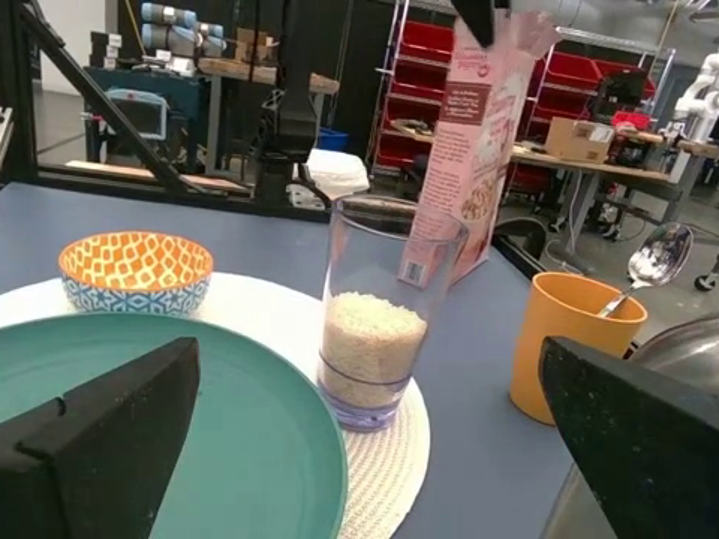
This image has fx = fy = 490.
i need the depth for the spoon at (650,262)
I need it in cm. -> Roughly 37 centimeters from the viewpoint.
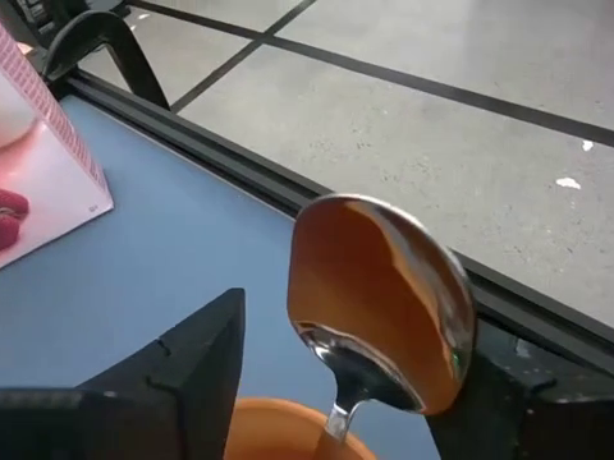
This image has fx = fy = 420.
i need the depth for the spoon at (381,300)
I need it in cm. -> Roughly 8 centimeters from the viewpoint.
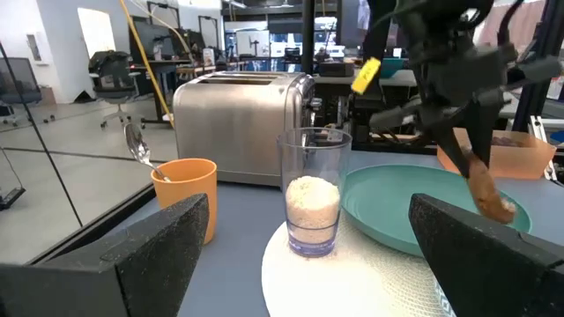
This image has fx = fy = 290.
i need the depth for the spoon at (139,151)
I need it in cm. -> Roughly 35 centimeters from the viewpoint.
